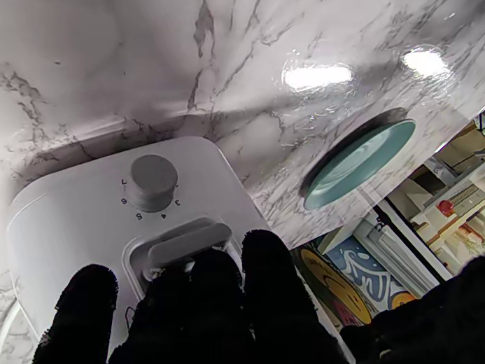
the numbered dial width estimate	2.3 cm
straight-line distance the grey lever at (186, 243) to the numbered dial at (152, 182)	3.4 cm
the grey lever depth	18.4 cm
